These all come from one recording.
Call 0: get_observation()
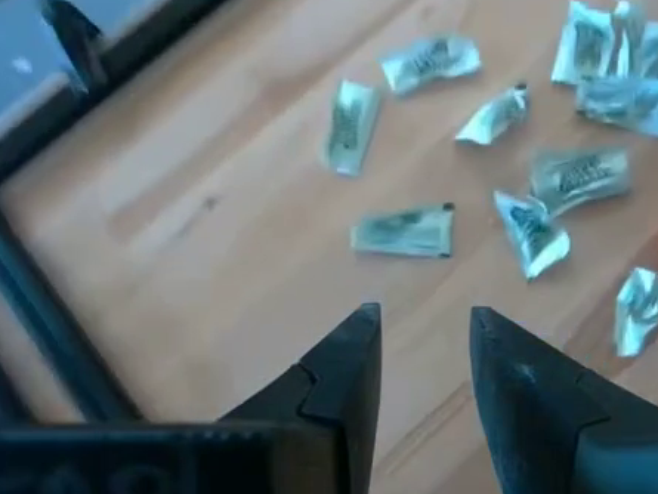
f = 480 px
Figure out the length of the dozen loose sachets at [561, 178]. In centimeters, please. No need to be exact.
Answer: about 6 centimeters
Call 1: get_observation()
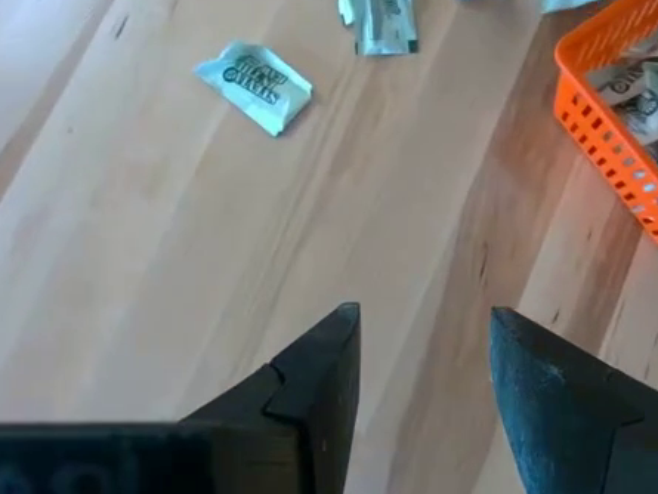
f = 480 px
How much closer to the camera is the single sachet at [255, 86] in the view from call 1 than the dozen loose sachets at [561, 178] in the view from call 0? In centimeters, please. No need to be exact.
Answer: 4 centimeters
